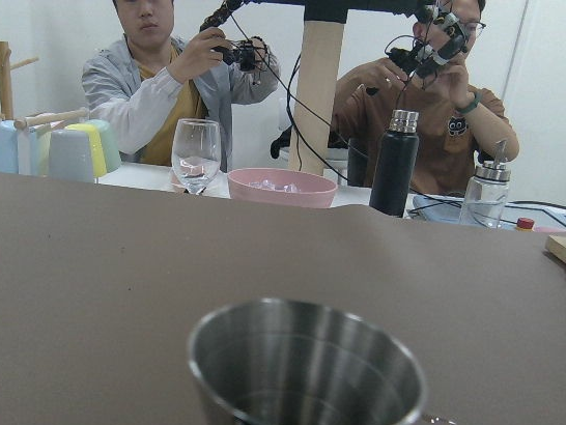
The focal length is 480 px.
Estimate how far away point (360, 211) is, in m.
0.640
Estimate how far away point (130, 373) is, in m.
0.279
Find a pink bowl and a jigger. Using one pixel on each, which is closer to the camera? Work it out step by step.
Pink bowl: at (315, 197), depth ≈ 78.0 cm
Jigger: at (309, 391), depth ≈ 12.5 cm
Depths: 12.5 < 78.0
Closer to the camera: jigger
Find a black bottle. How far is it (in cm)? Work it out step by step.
Location: (398, 145)
Edges: (378, 158), (414, 165)
Size in the image = √((414 − 378)² + (165 − 158)²) = 37 px
Real size ≈ 6.9 cm
Depth = focal length × real size / size in the image = 480 × 6.9 / 37 = 89.5 cm
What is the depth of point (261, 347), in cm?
12.3
